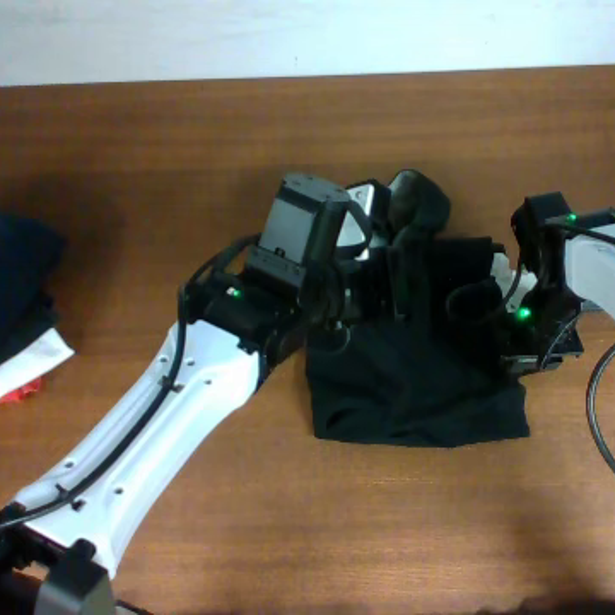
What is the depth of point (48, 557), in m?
0.439
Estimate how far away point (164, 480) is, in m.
0.490
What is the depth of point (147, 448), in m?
0.469
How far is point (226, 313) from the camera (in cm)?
54.9
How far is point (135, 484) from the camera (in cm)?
45.4
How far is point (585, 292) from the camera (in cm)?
68.4
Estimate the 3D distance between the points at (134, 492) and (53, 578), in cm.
6.4
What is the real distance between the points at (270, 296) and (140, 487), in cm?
17.2
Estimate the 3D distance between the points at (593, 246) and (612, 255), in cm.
2.4
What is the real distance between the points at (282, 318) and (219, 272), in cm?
6.3
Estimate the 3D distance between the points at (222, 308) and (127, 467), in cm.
13.8
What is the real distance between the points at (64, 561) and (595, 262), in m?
0.460
